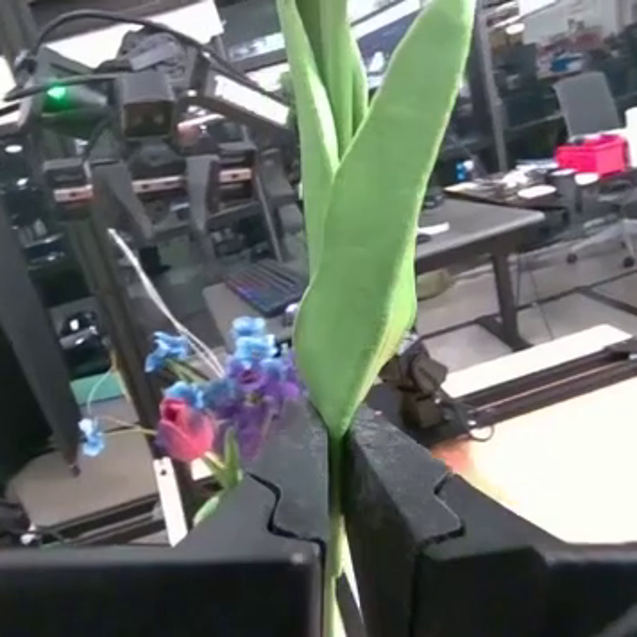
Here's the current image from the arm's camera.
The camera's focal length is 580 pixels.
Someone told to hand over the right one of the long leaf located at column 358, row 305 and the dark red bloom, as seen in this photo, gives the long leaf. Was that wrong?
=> no
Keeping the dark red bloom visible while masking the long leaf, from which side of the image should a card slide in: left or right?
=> right
